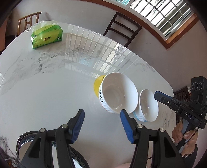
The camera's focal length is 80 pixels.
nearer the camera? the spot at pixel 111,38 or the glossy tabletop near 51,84 The glossy tabletop near 51,84.
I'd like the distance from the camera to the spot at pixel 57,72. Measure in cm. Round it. Around 21 cm.
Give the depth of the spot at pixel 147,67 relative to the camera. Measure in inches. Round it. Around 17 in.
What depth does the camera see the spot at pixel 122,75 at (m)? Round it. Around 0.22 m.
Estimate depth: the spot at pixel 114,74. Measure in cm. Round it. Around 21 cm.
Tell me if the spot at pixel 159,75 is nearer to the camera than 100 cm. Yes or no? Yes.
